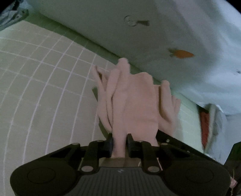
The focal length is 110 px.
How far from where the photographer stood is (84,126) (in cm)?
19.9

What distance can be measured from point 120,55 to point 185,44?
7.48 inches

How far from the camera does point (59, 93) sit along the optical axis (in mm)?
196

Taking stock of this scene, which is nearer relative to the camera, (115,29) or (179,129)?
(115,29)

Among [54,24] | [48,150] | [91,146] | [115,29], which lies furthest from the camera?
[54,24]

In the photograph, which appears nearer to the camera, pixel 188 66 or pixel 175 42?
pixel 175 42

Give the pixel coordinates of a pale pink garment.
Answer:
(135, 99)

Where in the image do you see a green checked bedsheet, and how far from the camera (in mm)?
[37,90], 172 mm

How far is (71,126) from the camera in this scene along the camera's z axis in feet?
0.613

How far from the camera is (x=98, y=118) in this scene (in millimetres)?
220

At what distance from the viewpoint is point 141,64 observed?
313 mm

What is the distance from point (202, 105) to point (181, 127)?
0.242 meters

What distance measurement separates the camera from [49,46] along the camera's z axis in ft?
0.708

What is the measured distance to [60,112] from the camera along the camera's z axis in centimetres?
18.5

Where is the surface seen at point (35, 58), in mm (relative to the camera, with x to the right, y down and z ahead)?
(-196, -119, 187)

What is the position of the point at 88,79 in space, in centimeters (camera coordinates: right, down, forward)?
(-7.0, -6.7, 24.4)

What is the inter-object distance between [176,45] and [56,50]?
297mm

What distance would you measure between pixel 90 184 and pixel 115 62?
319mm

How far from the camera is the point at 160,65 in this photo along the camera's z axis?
0.936 ft
